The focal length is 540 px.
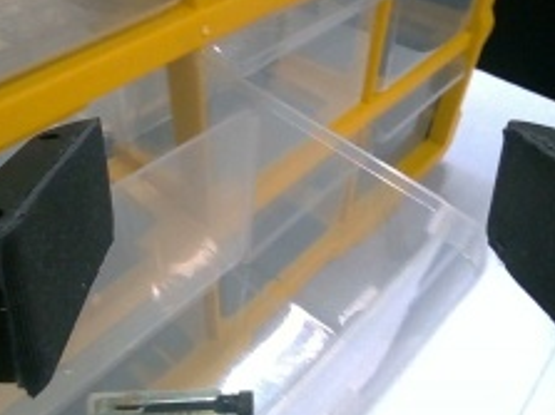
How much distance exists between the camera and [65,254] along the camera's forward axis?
9.0 cm

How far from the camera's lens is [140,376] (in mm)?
302

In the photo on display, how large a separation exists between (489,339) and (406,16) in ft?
0.662

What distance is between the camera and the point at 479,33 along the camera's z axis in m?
0.364

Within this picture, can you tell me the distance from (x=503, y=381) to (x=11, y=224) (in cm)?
31.5

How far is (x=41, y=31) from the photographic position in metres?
0.136

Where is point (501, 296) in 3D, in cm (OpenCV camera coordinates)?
(14.9, 6.0, 36.2)

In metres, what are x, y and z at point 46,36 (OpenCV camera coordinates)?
(-0.060, -0.044, 0.138)

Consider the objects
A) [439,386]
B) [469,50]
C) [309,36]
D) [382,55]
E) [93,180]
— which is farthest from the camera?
[469,50]

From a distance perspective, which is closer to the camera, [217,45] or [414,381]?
[217,45]

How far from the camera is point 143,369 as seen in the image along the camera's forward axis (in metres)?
0.304

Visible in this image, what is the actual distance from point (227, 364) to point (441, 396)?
0.124m

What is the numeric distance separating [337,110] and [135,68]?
0.484ft

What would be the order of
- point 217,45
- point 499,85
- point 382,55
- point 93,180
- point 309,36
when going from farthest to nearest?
point 499,85
point 382,55
point 309,36
point 217,45
point 93,180

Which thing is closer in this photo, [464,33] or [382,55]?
[382,55]

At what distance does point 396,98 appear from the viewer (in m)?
0.317

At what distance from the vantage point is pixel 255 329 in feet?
1.086

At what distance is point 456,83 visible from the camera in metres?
0.392

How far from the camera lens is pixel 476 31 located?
1.193 feet

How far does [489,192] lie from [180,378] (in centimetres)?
27.9

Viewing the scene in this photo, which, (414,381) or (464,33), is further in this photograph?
(464,33)

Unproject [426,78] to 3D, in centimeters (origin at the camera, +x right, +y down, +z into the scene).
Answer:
(9.3, -8.1, 33.8)

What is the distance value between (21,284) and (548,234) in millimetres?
86
